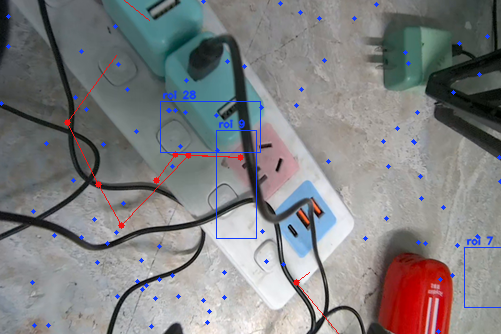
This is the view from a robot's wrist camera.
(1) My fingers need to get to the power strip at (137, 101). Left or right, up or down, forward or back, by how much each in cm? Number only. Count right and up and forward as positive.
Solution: -7.1, 5.1, 8.5
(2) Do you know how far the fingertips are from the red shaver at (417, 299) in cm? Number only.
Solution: 16.0
